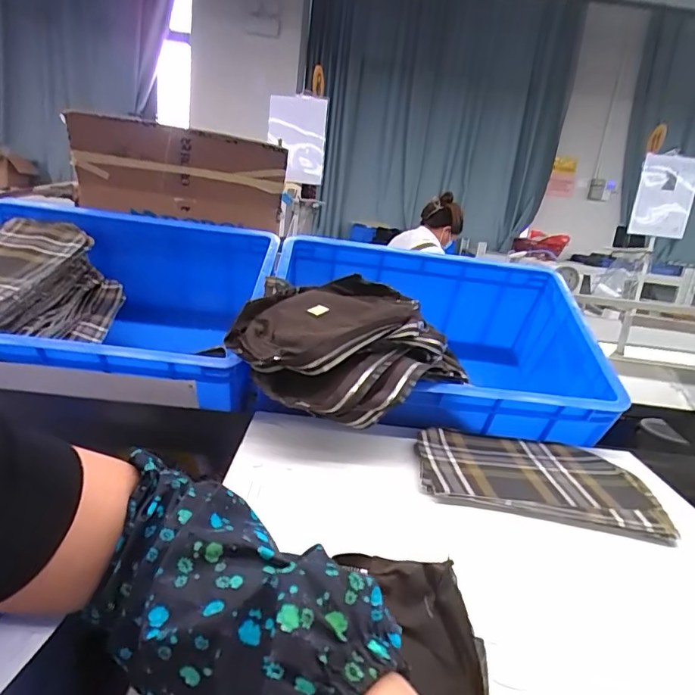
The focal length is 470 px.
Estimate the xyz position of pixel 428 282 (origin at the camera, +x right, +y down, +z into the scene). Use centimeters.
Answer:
(15.6, -12.6, 90.7)

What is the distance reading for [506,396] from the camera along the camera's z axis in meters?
0.635

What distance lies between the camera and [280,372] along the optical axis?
0.557 meters

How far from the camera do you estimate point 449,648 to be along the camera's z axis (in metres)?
0.309

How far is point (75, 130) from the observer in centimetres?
82.3

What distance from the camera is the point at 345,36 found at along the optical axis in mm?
2260

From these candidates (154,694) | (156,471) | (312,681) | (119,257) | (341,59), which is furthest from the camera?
(341,59)

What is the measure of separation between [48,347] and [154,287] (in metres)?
0.308

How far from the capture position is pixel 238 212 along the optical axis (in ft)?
3.242

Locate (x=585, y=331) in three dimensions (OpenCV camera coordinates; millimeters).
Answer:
(373, -25, 736)

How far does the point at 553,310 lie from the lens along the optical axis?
2.902 ft

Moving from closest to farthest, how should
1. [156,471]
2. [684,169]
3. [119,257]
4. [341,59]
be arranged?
1. [156,471]
2. [119,257]
3. [684,169]
4. [341,59]

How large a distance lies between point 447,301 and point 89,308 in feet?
2.097

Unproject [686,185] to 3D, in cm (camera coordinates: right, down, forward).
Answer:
(136.5, -65.4, 189.2)

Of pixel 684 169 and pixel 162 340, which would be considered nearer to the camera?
pixel 162 340

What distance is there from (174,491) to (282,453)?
253 mm

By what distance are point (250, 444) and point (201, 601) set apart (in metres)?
0.318

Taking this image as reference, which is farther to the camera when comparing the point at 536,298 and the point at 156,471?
the point at 536,298

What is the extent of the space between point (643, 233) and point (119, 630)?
6.919ft

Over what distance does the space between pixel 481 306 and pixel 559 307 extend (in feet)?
0.471

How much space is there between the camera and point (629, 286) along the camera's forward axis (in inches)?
96.96

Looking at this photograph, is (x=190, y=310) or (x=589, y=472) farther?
(x=190, y=310)

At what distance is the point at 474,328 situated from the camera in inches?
38.30
